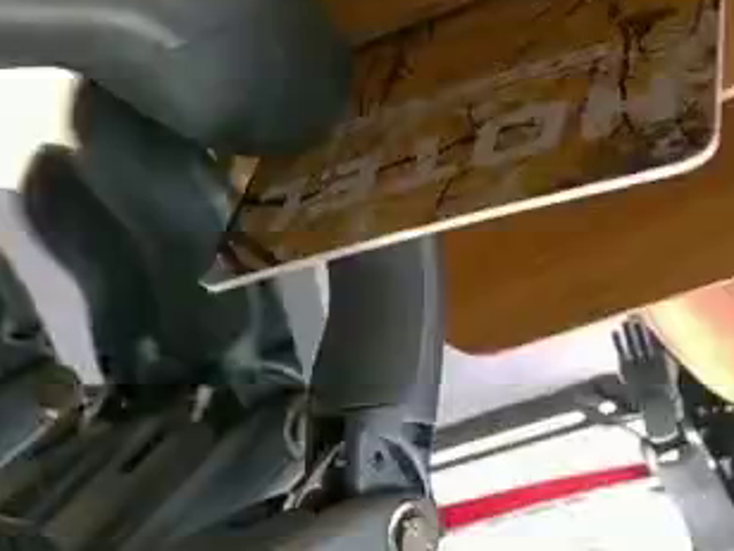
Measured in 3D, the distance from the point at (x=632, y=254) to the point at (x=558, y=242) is 1.2 cm.
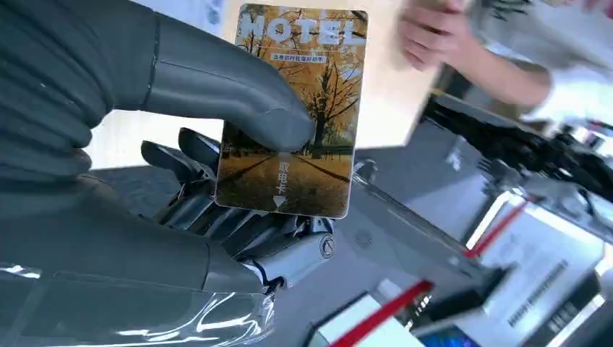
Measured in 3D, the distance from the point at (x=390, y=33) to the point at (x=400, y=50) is 4.4 cm.
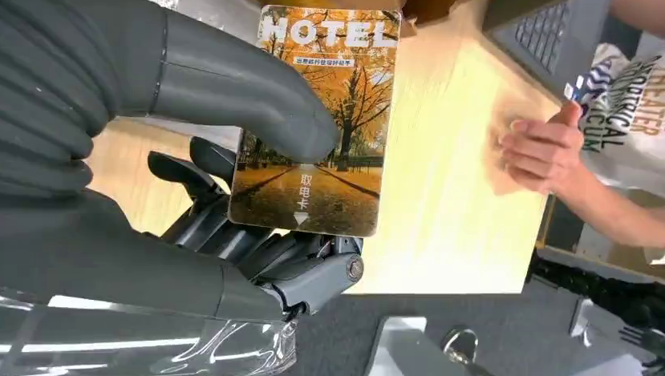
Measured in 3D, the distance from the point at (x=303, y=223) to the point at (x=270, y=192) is 1.6 cm.
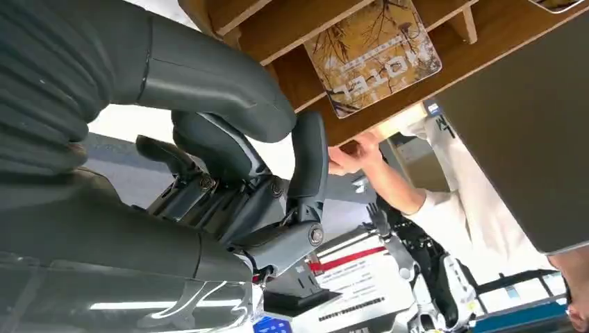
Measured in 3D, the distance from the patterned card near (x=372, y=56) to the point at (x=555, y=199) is 15.5 cm.
